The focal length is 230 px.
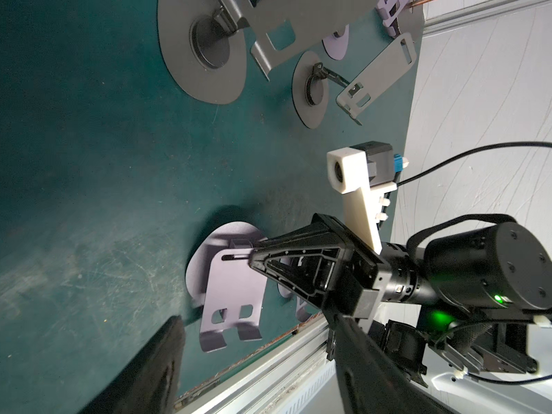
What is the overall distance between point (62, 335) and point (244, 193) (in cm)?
16.4

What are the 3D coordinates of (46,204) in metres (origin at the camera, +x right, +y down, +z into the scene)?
(-0.129, -0.001, 0.121)

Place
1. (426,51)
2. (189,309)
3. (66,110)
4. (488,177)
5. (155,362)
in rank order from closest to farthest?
(155,362) < (66,110) < (189,309) < (488,177) < (426,51)

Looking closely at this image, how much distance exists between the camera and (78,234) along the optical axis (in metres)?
0.134

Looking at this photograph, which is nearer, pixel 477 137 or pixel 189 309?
pixel 189 309

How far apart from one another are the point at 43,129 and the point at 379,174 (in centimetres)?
21.5

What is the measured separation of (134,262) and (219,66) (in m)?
0.160

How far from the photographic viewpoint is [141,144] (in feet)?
0.505

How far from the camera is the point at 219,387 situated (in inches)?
9.78

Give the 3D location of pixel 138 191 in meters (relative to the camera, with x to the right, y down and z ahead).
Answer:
(-0.097, -0.011, 0.157)

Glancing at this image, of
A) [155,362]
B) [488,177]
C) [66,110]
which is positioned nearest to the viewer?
[155,362]

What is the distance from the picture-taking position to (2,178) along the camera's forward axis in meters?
0.107

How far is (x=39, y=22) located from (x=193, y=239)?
153 mm

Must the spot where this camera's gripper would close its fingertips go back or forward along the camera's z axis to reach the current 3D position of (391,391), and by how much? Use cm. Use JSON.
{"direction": "back", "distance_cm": 3.3}

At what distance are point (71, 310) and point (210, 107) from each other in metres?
0.165

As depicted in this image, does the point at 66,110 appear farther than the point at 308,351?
No

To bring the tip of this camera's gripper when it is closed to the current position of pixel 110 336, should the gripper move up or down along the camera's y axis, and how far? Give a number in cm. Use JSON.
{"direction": "down", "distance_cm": 3.7}

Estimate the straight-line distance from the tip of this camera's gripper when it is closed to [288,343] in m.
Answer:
0.284

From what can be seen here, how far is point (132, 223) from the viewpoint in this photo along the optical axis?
6.19 inches

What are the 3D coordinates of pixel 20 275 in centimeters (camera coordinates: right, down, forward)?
(-13.8, 3.5, 11.7)

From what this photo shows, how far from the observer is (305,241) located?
199 mm

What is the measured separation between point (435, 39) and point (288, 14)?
2.639ft

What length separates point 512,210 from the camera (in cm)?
60.3

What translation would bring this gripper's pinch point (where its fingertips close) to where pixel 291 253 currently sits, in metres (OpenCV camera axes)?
(0.018, -0.011, 0.104)

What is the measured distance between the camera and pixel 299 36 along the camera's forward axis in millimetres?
147

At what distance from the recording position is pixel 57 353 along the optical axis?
0.136 meters
